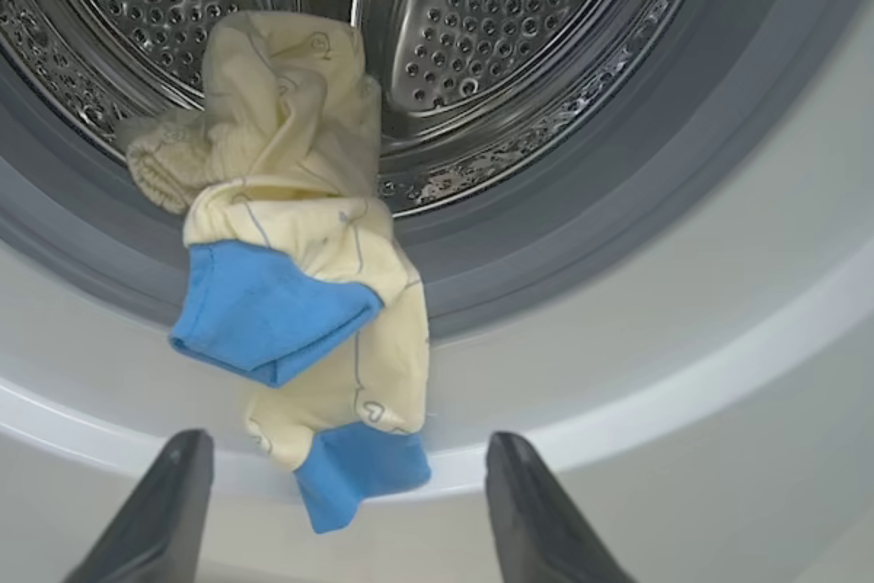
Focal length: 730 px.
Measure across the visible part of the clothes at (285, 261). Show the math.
Actual size ≈ 19.7 cm
Edges: (226, 19), (349, 520)
Size in the image = √((349 − 226)² + (520 − 19)²) = 516 px
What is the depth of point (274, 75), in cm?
25.9
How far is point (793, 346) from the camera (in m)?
0.263
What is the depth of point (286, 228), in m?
0.222
